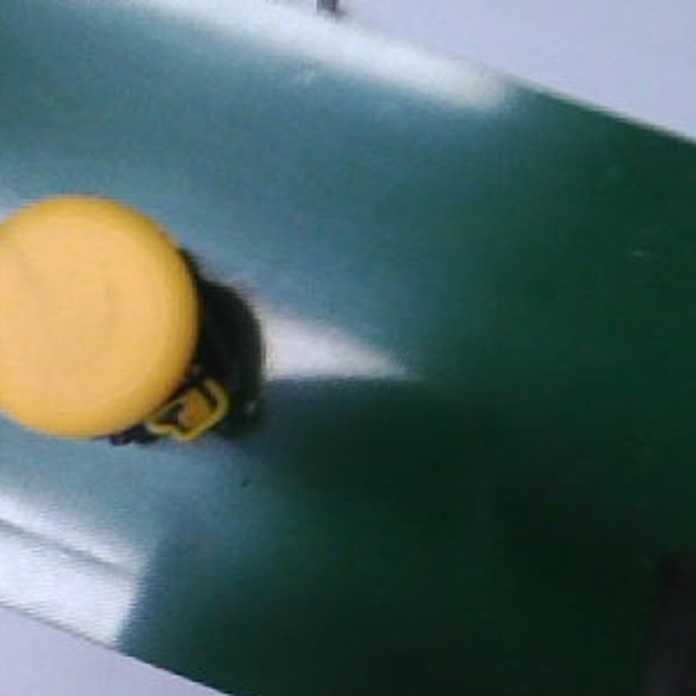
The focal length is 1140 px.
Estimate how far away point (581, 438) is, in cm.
23.7
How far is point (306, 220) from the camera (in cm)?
24.2
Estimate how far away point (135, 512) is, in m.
0.242
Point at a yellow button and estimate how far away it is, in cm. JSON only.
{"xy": [77, 301], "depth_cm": 12.1}
